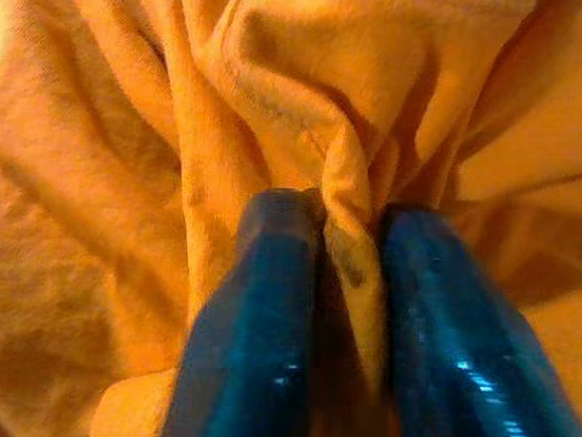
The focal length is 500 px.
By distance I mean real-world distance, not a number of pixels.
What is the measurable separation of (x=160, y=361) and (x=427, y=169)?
66 millimetres

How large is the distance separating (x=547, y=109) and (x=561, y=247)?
0.031 meters

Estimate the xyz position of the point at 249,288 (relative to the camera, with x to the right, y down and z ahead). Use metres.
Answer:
(-0.005, 0.009, 0.065)

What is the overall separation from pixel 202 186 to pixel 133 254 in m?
0.023

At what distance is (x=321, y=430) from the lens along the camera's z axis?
3.01 inches

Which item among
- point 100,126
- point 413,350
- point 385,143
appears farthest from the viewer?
point 100,126

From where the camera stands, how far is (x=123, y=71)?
106mm

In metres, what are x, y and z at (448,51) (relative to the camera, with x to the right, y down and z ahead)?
(0.025, -0.027, 0.075)

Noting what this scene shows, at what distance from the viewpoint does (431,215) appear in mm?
78

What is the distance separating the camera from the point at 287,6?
0.245 feet

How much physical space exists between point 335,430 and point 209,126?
58mm

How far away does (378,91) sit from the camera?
77 mm

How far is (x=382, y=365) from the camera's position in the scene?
0.073 m

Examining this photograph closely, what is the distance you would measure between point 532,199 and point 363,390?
0.189 feet

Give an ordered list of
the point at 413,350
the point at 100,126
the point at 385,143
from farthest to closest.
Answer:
the point at 100,126 → the point at 385,143 → the point at 413,350

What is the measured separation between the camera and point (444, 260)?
68mm

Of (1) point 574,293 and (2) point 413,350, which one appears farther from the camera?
(1) point 574,293

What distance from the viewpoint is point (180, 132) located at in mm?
98

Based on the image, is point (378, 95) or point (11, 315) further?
point (11, 315)

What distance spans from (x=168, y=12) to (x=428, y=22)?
0.053 m

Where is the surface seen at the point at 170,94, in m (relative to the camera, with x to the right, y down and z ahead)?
(-0.025, -0.027, 0.105)

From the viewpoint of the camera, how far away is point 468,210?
10.3 centimetres

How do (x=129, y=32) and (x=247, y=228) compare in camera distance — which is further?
(x=129, y=32)
